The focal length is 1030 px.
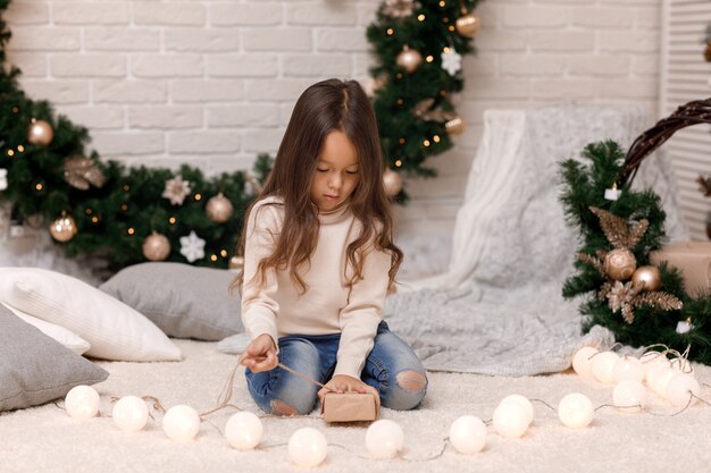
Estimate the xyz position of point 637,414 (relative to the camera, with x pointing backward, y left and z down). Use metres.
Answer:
(-1.93, -0.53, 0.34)

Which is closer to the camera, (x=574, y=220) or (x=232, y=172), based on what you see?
(x=574, y=220)

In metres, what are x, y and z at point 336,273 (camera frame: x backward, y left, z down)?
(-1.99, 0.04, 0.07)

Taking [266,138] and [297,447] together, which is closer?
[297,447]

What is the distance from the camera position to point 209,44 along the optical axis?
336cm

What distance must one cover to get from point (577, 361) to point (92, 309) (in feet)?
3.57

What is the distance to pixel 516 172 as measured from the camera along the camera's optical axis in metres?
3.15

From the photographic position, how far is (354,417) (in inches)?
71.7

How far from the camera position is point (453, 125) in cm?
340

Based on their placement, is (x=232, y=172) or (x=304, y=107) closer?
(x=304, y=107)

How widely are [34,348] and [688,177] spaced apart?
2.58 meters

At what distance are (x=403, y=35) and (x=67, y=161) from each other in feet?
3.70

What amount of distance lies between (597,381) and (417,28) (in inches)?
59.9

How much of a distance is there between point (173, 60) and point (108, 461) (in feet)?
6.29

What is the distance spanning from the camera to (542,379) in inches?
87.4

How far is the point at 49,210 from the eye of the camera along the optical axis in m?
3.05

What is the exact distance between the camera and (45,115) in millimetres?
3086

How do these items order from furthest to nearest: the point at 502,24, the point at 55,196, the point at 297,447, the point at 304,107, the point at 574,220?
the point at 502,24 → the point at 55,196 → the point at 574,220 → the point at 304,107 → the point at 297,447

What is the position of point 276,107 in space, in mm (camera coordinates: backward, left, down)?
(-3439, 264, -434)

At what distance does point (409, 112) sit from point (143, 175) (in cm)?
87

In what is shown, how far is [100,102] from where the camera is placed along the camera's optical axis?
329 centimetres

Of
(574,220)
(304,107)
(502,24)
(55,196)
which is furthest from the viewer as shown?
(502,24)

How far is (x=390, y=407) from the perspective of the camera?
1976 mm
